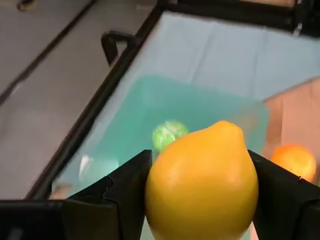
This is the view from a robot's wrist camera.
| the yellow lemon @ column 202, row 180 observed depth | 0.066m |
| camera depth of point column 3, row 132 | 1.405m |
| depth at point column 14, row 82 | 1.653m |
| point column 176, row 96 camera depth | 0.330m |
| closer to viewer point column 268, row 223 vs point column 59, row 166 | point column 268, row 223 |
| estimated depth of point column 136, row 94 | 0.318m |
